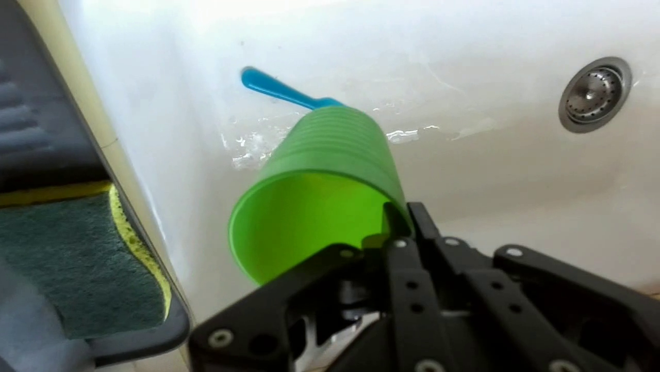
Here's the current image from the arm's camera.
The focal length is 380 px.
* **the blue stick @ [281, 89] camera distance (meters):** 0.450
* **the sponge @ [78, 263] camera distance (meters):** 0.246
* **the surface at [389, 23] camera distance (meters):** 0.437
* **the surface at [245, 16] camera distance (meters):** 0.406
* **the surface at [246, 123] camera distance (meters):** 0.467
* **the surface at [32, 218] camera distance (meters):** 0.224
